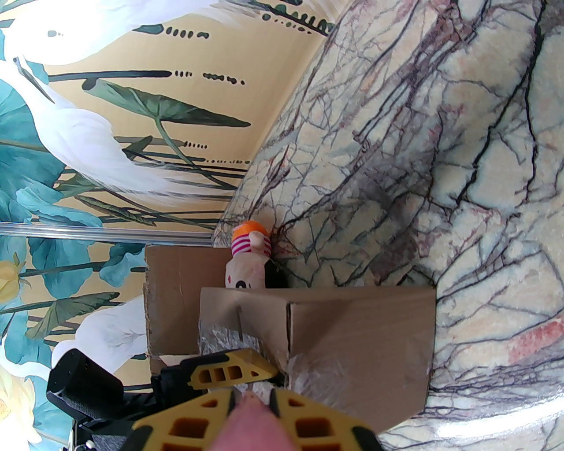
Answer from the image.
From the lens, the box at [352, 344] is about 0.18 m away.
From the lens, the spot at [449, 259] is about 0.22 m away.
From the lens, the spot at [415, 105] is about 0.26 m away.
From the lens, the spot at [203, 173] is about 0.74 m away.
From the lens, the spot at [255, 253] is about 0.49 m away.
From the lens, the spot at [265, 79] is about 0.51 m away.
